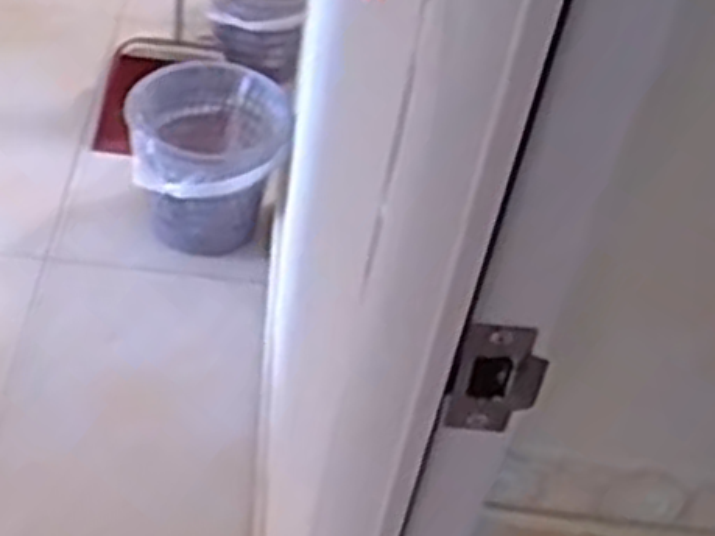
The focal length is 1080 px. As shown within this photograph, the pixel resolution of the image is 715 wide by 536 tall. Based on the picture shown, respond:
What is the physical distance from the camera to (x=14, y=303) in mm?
1846

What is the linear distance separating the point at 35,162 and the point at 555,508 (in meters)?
1.726

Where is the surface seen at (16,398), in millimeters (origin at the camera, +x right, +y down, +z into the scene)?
(-552, 211, 1721)

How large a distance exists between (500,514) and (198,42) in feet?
6.044

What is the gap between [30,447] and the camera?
65.03 inches

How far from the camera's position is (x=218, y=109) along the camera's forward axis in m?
1.988

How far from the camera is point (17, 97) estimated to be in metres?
2.166

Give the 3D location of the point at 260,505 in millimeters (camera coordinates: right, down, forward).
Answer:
(-128, 300, 1417)

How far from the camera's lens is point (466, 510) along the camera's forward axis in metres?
0.612

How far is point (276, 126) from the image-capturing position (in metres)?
1.951

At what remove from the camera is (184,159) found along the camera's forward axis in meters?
1.780

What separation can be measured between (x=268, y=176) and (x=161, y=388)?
480 millimetres

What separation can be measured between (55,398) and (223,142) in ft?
1.952

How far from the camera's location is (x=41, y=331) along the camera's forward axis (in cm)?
179.4

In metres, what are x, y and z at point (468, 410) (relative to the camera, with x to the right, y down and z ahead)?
(0.047, 0.062, 0.505)

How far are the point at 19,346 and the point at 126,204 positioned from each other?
433mm

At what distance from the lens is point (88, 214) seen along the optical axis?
6.362ft

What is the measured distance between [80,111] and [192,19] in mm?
355
